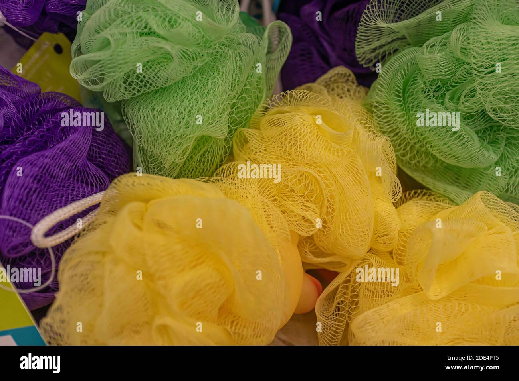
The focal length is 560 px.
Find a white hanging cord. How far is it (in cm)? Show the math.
Location: (62, 217)
Edges: (32, 242), (103, 194)
Span in pixels = √((103 − 32)² + (242 − 194)²) = 86 px
Physical span ≈ 4.1 cm
Depth = focal length × physical span / span in pixels = 560 × 4.1 / 86 = 26.7 cm
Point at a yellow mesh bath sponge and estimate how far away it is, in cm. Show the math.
Location: (174, 269)
Edges: (60, 283), (298, 256)
Span in pixels = √((298 − 60)² + (283 − 256)²) = 240 px
Physical span ≈ 10.9 cm
Depth = focal length × physical span / span in pixels = 560 × 10.9 / 240 = 25.4 cm
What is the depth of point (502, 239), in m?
0.280
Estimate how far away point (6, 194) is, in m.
0.267
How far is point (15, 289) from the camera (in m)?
0.268
